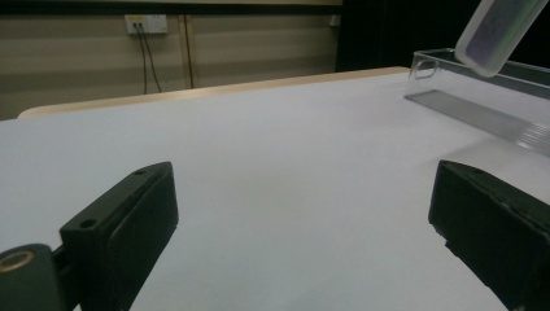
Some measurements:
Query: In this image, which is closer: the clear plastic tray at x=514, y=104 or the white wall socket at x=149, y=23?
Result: the clear plastic tray
